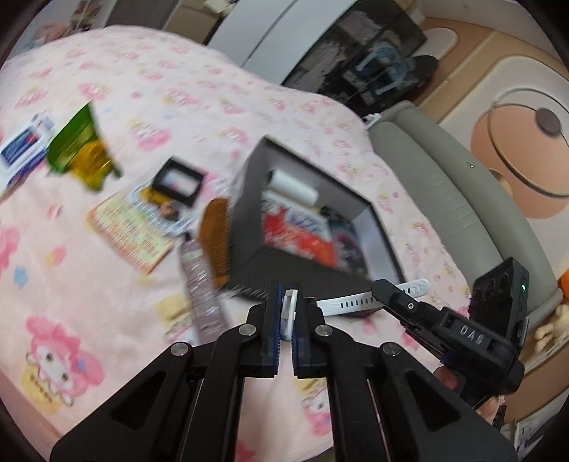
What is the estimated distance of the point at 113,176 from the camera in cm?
23.2

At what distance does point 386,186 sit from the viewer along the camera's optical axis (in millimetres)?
769

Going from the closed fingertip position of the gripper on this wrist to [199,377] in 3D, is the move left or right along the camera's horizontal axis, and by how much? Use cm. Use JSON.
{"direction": "left", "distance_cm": 2.8}

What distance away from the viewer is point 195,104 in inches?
18.15

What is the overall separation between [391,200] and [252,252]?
27.52 inches

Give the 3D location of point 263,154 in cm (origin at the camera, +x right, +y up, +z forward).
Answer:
(-2.9, 11.4, 30.7)

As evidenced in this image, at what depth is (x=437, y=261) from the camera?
60.8 centimetres

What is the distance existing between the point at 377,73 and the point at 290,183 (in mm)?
2092

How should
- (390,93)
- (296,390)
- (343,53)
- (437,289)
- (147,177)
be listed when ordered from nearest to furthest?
(296,390), (147,177), (437,289), (343,53), (390,93)

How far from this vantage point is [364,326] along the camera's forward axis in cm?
35.5

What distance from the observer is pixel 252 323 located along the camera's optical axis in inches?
3.23

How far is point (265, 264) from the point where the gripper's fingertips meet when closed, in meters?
0.087

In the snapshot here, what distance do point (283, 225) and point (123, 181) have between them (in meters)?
0.251

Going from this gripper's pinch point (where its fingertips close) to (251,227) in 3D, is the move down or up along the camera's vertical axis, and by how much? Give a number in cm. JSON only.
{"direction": "up", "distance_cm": 3.9}

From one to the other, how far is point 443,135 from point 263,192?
1.293m

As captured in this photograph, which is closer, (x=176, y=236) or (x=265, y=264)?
(x=265, y=264)

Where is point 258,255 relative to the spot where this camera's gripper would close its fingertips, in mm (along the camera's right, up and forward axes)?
(-23, 12, 74)

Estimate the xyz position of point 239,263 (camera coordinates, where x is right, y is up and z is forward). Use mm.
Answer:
(-47, -34, 229)

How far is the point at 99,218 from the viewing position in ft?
0.615

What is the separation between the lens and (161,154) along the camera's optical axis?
304mm

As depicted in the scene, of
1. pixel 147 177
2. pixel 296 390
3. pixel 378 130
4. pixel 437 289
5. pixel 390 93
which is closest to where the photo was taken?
pixel 296 390

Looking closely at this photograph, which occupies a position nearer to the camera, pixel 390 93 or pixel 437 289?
pixel 437 289

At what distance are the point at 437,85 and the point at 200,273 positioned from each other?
197.8 cm

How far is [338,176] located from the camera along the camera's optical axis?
71.2cm

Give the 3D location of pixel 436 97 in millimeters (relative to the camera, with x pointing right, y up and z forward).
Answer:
(1156, 1010, 1107)

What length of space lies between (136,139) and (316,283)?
1.187 ft

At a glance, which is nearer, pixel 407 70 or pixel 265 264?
pixel 265 264
